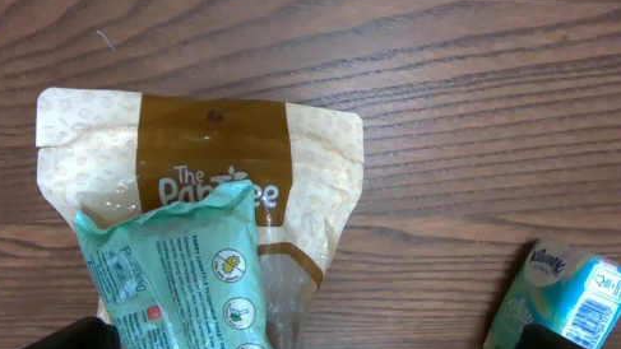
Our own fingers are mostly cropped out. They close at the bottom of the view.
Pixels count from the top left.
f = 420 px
Query: The teal pack at (570, 294), relative to the gripper: left side or right side?
Result: Right.
Query: Along the approach axis only, how far from the fingertips to the green packet at (174, 264)?
Result: 0.060 m.
Query: how much do we shift the wrist sideways to center the fingers on the barcode at (587, 329)
Result: 0.128 m to the right.
Query: Please estimate how far the teal pack at (570, 294) lies ahead of the gripper tips along its pointing axis.
Result: 0.083 m.
Query: The barcode at (587, 329) is how far from the camera?
Result: 0.191 m.
Query: Looking at the gripper, is the green packet at (174, 264) off to its left or its right?
Result: Left.
